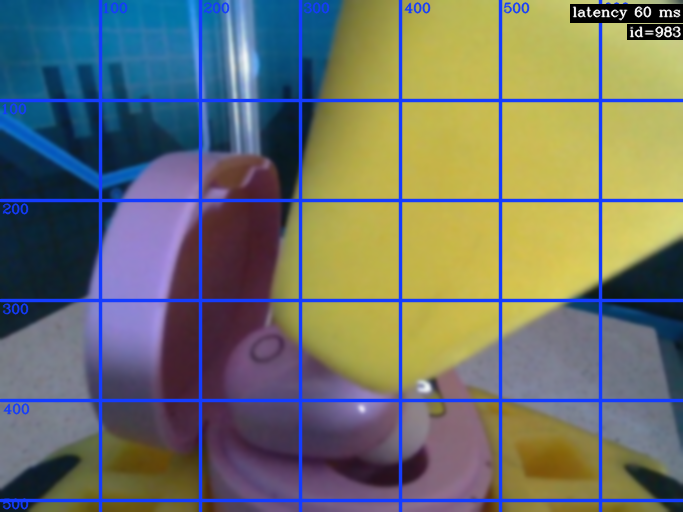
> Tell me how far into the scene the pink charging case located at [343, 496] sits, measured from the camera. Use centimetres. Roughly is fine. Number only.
5
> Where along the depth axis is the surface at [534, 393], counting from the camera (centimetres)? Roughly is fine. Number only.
47
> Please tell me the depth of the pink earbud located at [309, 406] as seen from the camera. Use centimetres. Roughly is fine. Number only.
5
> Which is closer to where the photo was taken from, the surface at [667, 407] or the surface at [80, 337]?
surface at [667, 407]
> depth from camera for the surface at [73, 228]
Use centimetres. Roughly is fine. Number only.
58
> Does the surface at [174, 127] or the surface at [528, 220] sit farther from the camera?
surface at [174, 127]
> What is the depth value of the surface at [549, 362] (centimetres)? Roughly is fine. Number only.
51
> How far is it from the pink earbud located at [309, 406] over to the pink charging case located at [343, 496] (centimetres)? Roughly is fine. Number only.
1
